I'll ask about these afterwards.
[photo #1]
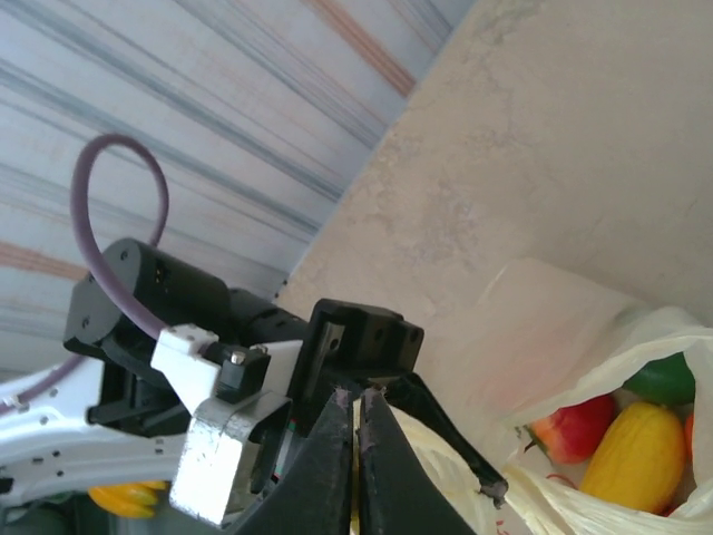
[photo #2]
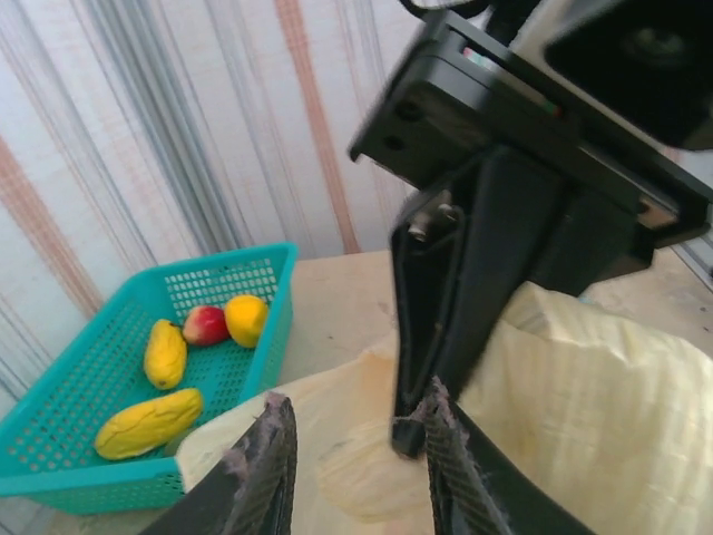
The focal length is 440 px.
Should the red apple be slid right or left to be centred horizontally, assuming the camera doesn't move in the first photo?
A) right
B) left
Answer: B)
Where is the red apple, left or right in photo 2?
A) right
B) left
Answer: B)
